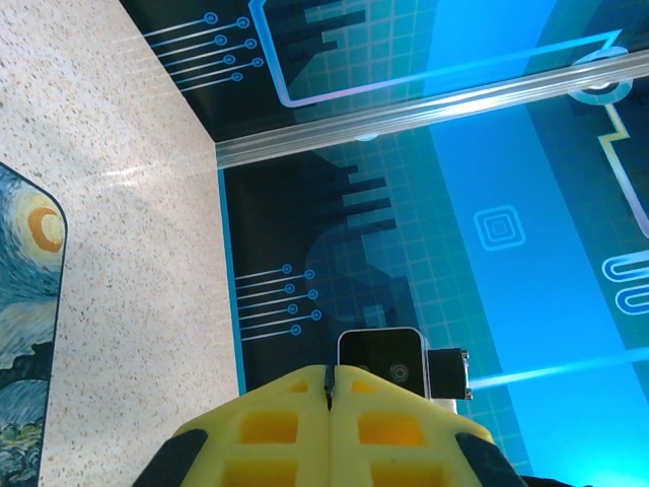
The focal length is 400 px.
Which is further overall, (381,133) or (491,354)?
(381,133)

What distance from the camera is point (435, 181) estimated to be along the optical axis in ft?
2.41

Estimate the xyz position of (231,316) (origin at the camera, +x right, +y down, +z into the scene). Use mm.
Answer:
(-160, 126, 680)

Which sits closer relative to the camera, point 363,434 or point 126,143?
point 363,434

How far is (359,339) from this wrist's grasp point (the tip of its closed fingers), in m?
0.10

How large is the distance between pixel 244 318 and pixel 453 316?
1.171 feet

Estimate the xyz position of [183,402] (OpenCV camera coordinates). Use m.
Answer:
(-0.149, 0.168, 0.413)

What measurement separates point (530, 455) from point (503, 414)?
64 mm

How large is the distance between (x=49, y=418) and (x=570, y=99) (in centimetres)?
90.1

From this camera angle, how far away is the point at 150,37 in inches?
20.95

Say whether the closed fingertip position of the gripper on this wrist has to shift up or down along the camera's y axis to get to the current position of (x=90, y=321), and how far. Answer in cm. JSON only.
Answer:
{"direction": "down", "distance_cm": 2.5}

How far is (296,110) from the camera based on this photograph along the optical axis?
0.73m

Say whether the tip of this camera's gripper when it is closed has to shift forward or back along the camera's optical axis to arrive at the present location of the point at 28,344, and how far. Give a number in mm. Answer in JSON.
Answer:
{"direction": "forward", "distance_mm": 54}

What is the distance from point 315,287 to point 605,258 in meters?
0.49

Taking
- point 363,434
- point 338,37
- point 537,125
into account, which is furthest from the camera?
point 537,125

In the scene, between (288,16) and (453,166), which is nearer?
(288,16)

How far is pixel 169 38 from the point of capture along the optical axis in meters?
0.54

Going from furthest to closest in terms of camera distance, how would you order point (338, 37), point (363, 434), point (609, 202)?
point (609, 202) > point (338, 37) > point (363, 434)

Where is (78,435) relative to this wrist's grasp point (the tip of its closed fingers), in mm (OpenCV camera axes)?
(-165, 94, 167)

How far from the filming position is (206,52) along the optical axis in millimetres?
574

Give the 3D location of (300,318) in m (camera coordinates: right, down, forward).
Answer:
(-0.041, 0.130, 0.683)

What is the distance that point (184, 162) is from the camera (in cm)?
55.8

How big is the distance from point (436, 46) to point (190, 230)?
0.49 meters

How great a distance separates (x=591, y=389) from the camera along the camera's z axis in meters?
0.59

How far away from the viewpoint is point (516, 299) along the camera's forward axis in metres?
0.65

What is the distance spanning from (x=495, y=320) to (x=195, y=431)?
0.66 meters

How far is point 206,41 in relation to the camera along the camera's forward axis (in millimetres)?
557
